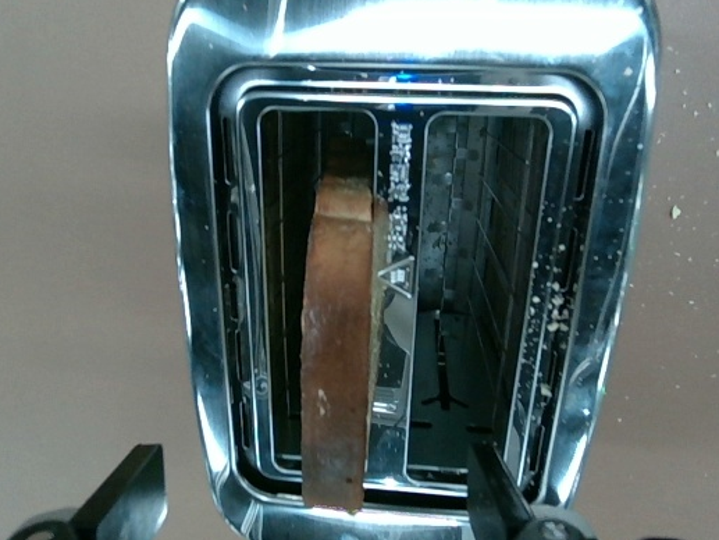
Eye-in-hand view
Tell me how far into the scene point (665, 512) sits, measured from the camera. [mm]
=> approx. 425 mm
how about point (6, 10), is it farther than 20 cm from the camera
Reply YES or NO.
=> YES
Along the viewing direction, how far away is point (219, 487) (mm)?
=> approx. 215 mm
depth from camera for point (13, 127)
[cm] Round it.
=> approx. 36 cm
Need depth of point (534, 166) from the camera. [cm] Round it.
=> approx. 17 cm
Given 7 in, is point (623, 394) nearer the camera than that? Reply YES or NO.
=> NO
